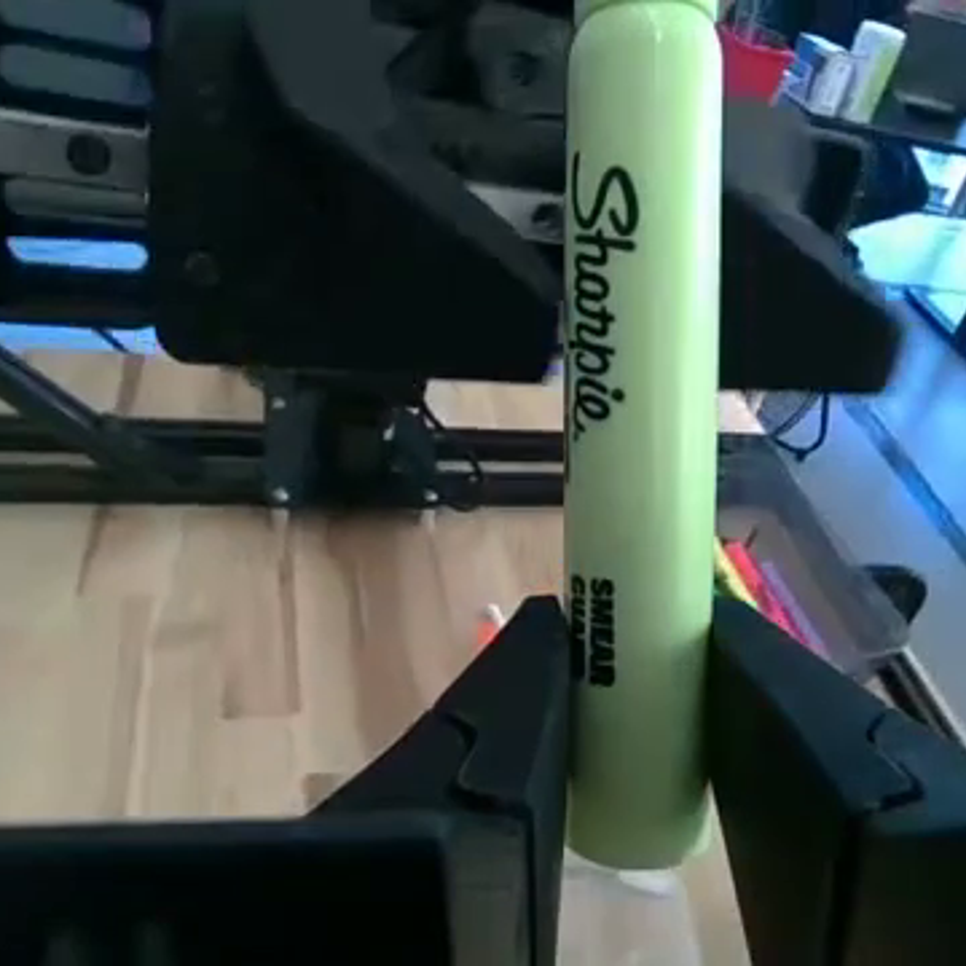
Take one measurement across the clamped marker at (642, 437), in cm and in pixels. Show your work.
True size ≈ 1.6 cm
Edges: (564, 437), (717, 437)
Size in pixels = 717 - 564 = 153 px
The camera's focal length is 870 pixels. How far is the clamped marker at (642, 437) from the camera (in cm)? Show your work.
Distance from the camera = focal length * true size / size in pixels = 870 * 1.6 / 153 = 9.1 cm
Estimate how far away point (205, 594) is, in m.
0.552
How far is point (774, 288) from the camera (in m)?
0.129
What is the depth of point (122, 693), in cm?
48.7
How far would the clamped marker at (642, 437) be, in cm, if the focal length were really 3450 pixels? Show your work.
Distance from the camera = focal length * true size / size in pixels = 3450 * 1.6 / 153 = 36.1 cm
